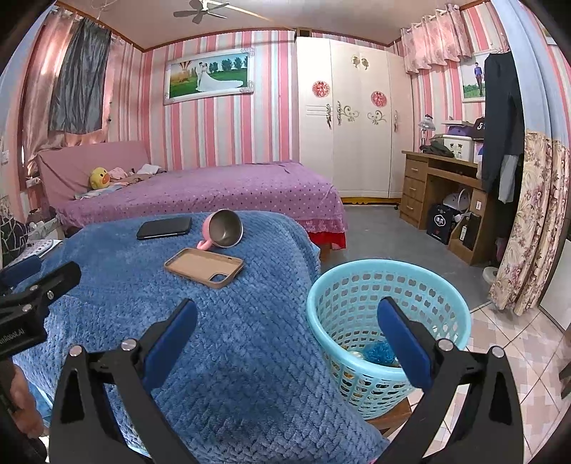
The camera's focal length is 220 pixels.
(1) Say which is more distant from the camera: the point at (212,325) or the point at (427,302).
Solution: The point at (427,302)
(2) Not the pixel distance, the real one: how far is the point at (326,323) from the point at (427,302)?
Solution: 0.192 m
(3) Please give distance of the point at (362,114) from the point at (394,298).
Solution: 2.577 m
(4) Nearer to camera: the point at (394,298), or the point at (362,114)?
Solution: The point at (394,298)
